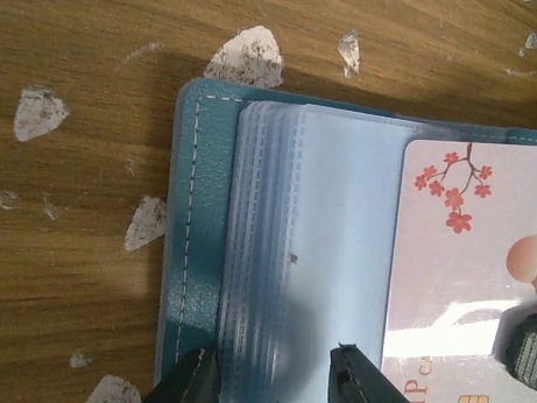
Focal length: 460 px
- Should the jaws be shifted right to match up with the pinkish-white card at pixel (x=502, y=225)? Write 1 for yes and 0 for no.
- 1
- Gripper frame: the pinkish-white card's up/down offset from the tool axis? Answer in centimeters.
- 2.1 centimeters up in the wrist view.
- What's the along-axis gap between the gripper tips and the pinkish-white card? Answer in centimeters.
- It's 2.9 centimeters.
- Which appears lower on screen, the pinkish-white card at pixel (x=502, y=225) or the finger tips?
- In the picture, the finger tips appear lower than the pinkish-white card at pixel (x=502, y=225).
